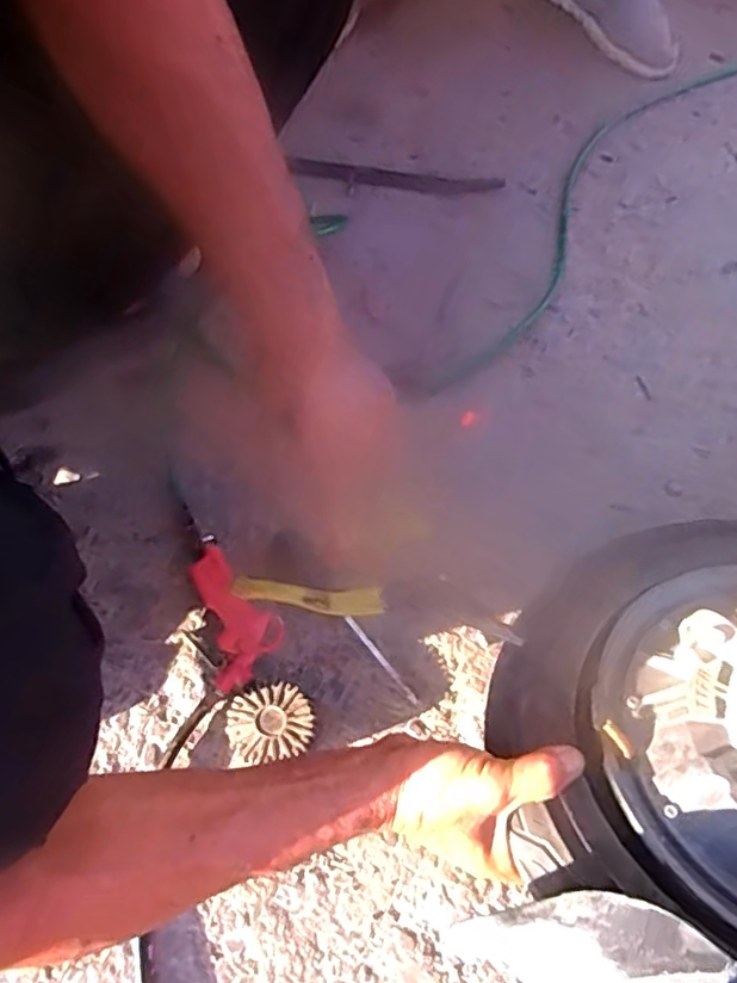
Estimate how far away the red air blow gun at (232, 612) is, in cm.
60.0
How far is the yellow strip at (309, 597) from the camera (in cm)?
42.9
